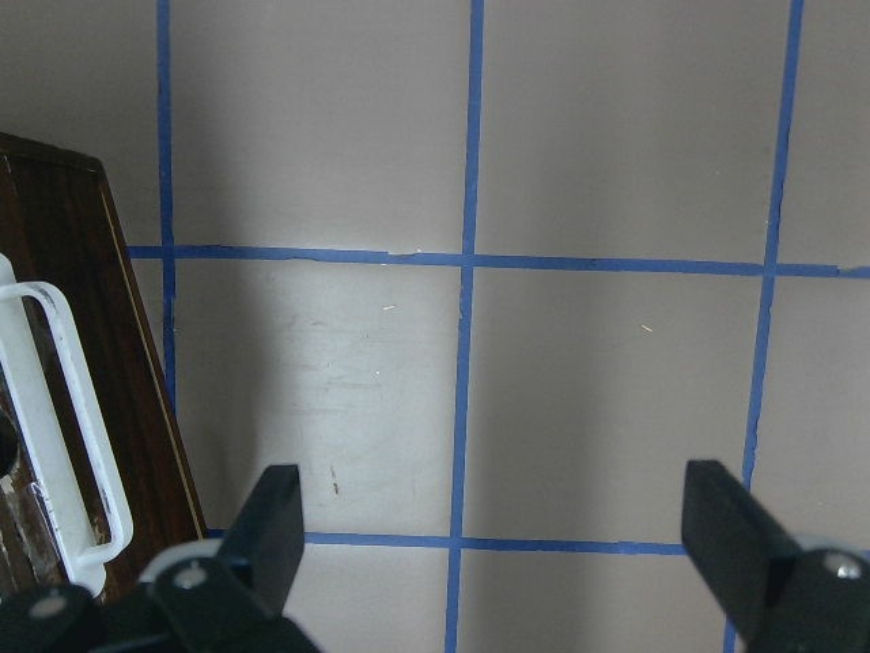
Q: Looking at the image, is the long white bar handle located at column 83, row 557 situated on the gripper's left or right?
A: left
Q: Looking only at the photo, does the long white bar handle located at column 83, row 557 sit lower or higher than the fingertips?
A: lower
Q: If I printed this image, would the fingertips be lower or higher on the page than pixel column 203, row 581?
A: higher
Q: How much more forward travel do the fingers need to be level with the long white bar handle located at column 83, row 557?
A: roughly 17.3 cm
